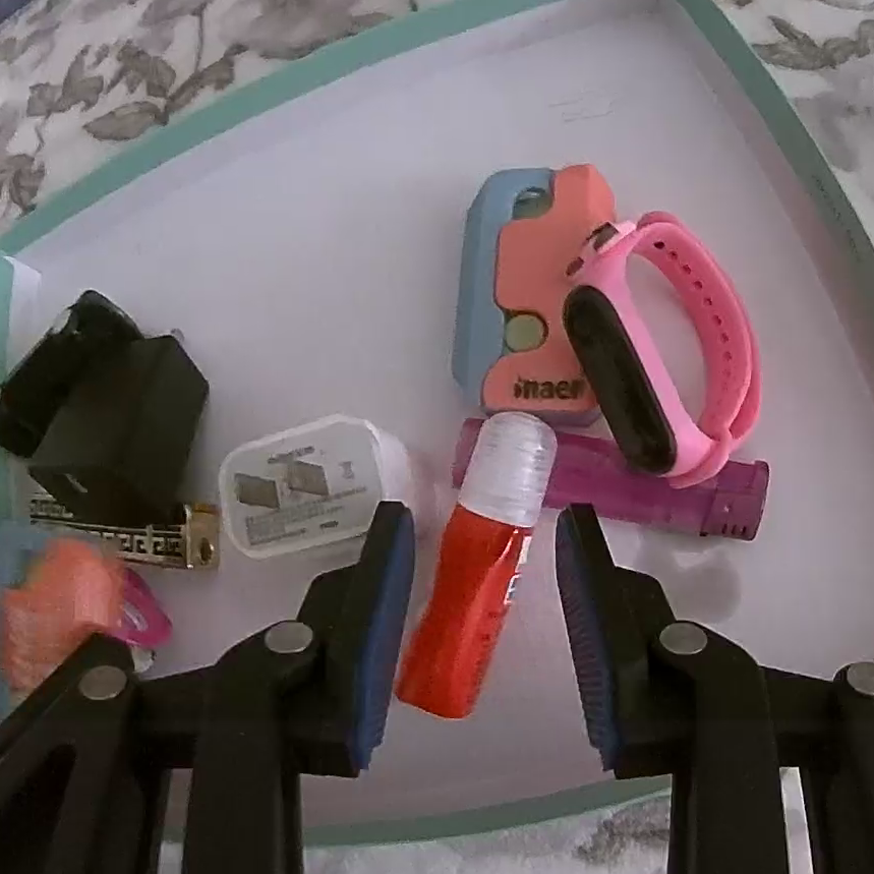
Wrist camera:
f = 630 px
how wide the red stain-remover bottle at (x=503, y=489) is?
About 1.8 centimetres
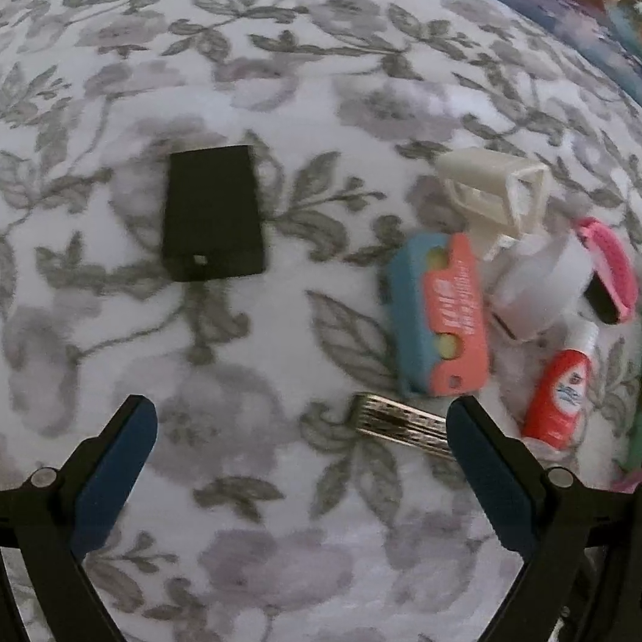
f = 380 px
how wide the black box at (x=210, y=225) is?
About 3.8 centimetres
